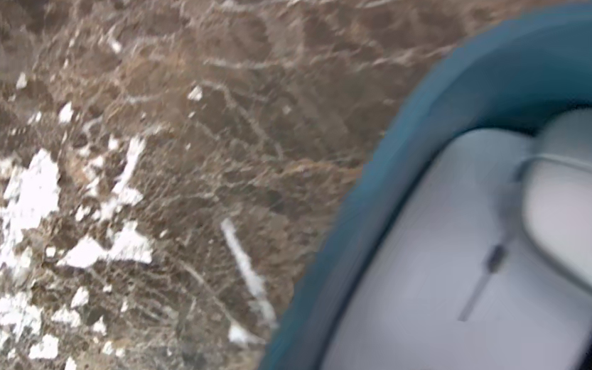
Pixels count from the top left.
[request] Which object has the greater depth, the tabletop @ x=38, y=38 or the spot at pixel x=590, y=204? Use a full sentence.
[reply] In terms of distance to the camera, between the tabletop @ x=38, y=38 and the spot at pixel x=590, y=204 the larger belongs to the tabletop @ x=38, y=38.
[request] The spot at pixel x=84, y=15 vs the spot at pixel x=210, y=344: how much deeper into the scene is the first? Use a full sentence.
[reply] Subtracting the depth of the spot at pixel x=210, y=344 from that of the spot at pixel x=84, y=15 gives 4.2 cm.
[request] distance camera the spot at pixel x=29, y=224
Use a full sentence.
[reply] The spot at pixel x=29, y=224 is at a depth of 21.8 cm.
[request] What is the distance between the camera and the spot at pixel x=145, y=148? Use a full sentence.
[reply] Seen from the camera, the spot at pixel x=145, y=148 lies at a depth of 21.6 cm.
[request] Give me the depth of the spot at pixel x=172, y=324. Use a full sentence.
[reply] The spot at pixel x=172, y=324 has a depth from the camera of 19.9 cm.
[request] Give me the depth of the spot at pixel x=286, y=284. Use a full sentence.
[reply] The distance from the camera to the spot at pixel x=286, y=284 is 19.6 cm.
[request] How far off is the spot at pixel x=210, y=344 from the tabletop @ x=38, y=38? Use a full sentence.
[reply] The tabletop @ x=38, y=38 and the spot at pixel x=210, y=344 are 17.8 cm apart.
